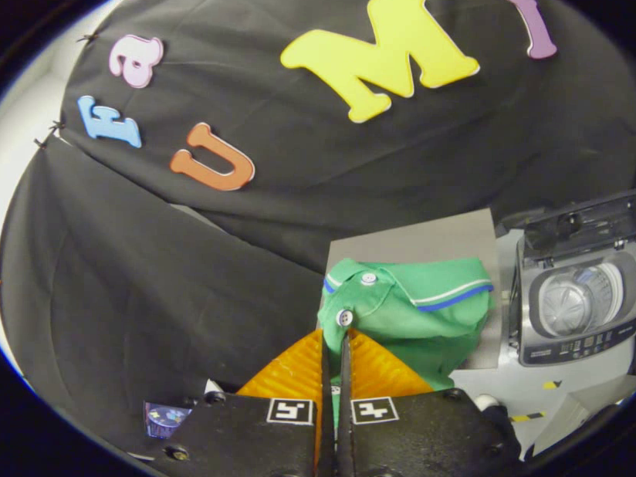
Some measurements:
Which has the larger distance to the camera, pixel column 245, row 245 or the grey mat near column 416, row 245? pixel column 245, row 245
How much is the distance from the grey mat near column 416, row 245 to pixel column 470, row 99? Roughly is fine. 43 cm
Is it pixel column 460, row 68 or pixel column 219, row 151 that's closer to the camera? pixel column 460, row 68
Distance of pixel column 333, row 230 from the lens? Roughly is fine. 102 cm
Checking: how far is pixel column 470, row 99 from my camera right now? Roughly is fine. 41 cm
Find the depth of pixel column 363, row 131. Roughly is fine. 57 cm
For this image, determine the depth of pixel column 400, row 239. Roughly is fine. 49 cm
Distance from pixel column 400, row 239 to pixel column 219, row 151? Roughly is fine. 58 cm
